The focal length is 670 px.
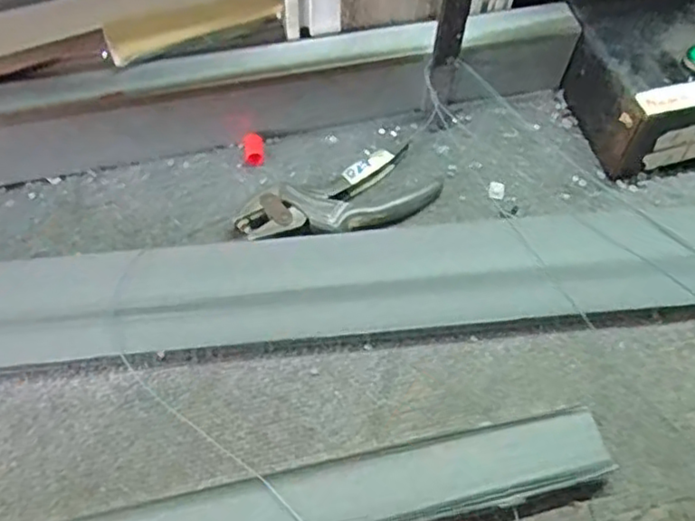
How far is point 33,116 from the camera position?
1.827ft

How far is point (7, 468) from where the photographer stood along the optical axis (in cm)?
47.2

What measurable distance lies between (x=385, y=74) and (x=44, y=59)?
29.4 centimetres

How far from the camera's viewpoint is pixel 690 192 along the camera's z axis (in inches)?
24.14

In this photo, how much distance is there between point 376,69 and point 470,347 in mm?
259

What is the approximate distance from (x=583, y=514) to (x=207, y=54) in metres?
0.468

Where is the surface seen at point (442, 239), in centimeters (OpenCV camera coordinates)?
(7.9, -1.8, 55.6)

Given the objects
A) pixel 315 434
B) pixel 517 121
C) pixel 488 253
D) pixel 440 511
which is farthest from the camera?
pixel 517 121

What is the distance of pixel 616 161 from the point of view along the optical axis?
0.610 m

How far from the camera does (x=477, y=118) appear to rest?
64.8 centimetres

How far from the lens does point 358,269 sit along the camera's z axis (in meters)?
0.541

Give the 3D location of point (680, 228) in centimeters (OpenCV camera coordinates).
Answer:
(28.7, -2.8, 58.0)

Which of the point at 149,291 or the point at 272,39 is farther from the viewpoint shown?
the point at 272,39

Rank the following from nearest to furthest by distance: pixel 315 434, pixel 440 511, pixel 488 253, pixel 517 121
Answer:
pixel 440 511
pixel 315 434
pixel 488 253
pixel 517 121

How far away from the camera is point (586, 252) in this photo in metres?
0.554

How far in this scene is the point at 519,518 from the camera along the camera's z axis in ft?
1.516

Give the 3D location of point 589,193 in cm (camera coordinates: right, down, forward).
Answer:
(22.0, -6.1, 61.1)

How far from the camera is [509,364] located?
20.48 inches

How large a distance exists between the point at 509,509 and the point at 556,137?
35.7 centimetres

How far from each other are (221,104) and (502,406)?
350mm

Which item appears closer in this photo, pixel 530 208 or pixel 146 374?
pixel 146 374

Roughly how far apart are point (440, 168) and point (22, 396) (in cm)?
39.2

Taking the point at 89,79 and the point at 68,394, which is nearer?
the point at 68,394
